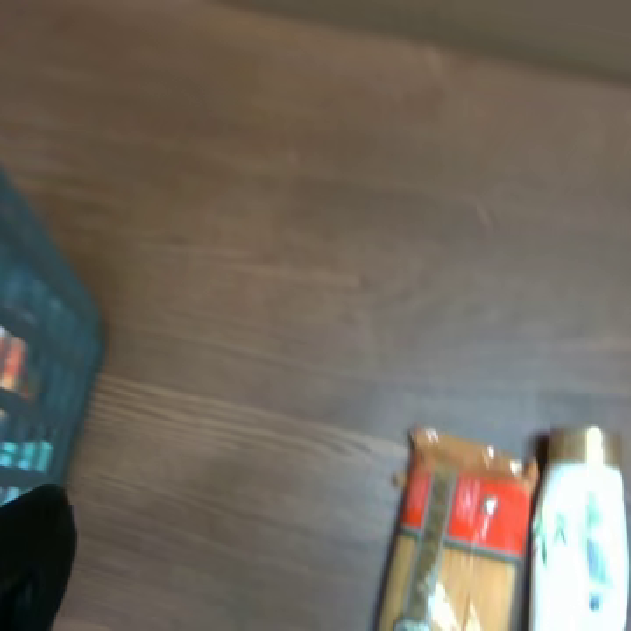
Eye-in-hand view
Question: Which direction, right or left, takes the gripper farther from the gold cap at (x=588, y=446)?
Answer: left

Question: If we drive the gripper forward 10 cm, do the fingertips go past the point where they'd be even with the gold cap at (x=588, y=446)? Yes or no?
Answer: No

